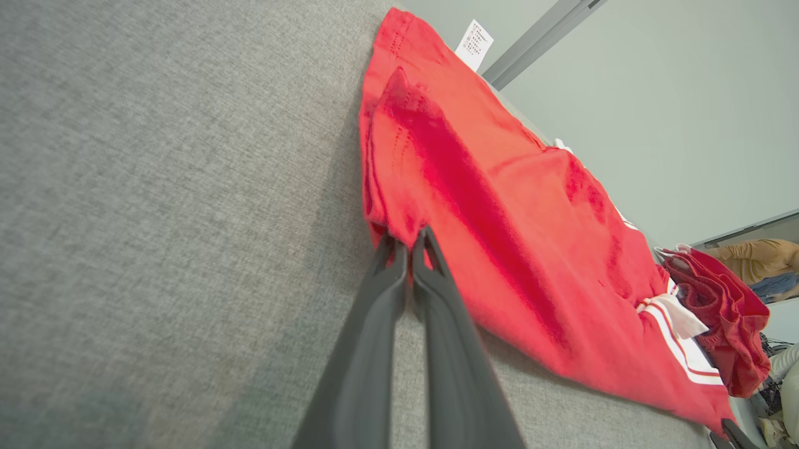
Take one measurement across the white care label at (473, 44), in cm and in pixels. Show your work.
Actual size ≈ 3.3 cm
Edge pixels: (464, 62), (483, 28)
Size in the image = √((483 - 464)² + (62 - 28)²) = 39 px
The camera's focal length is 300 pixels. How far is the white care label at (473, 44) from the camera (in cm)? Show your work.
Depth = focal length × actual size / size in the image = 300 × 3.3 / 39 = 25.4 cm
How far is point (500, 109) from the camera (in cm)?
26.0
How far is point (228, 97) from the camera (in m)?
0.118
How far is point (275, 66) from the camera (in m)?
0.138
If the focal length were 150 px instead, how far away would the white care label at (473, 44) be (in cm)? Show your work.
Depth = focal length × actual size / size in the image = 150 × 3.3 / 39 = 12.7 cm
